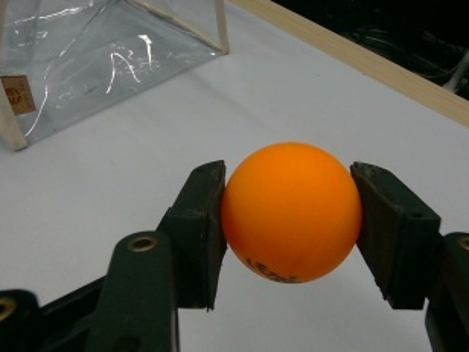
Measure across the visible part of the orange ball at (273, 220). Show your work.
True size ≈ 3.5 cm
Opposite edges: (229, 243), (352, 182)
Apparent size = √((352 - 229)² + (243 - 182)²) = 137 px
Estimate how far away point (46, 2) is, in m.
0.441
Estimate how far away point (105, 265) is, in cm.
21.8
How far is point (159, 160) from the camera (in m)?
0.282
